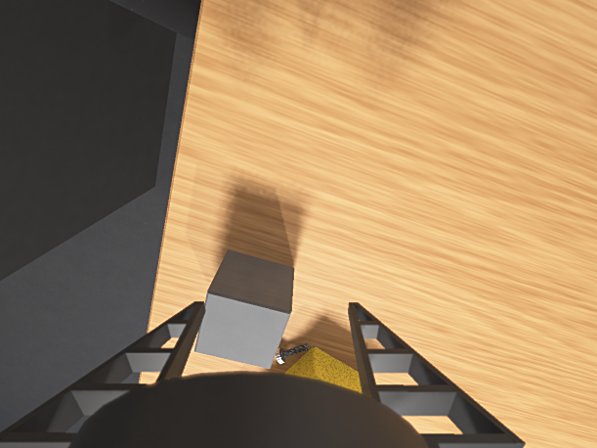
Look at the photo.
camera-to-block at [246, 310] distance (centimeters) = 16.8
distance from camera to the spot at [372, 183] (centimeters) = 18.7
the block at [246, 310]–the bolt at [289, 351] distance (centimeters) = 9.3
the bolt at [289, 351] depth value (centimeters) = 23.9
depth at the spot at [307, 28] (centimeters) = 15.4
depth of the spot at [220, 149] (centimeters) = 18.1
